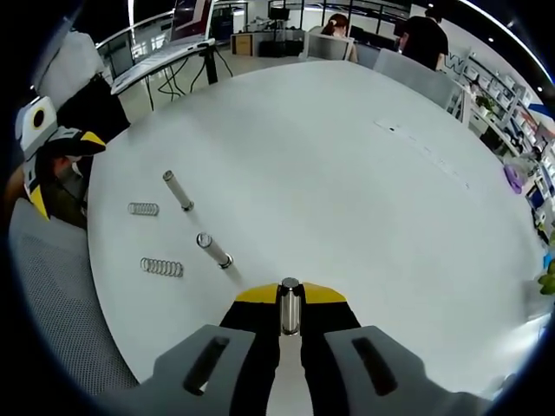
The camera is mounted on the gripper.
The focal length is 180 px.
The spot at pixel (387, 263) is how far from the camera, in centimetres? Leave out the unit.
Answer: 17.0
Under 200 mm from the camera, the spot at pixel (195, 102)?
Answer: No.
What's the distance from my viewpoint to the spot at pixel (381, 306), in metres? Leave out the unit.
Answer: 0.144
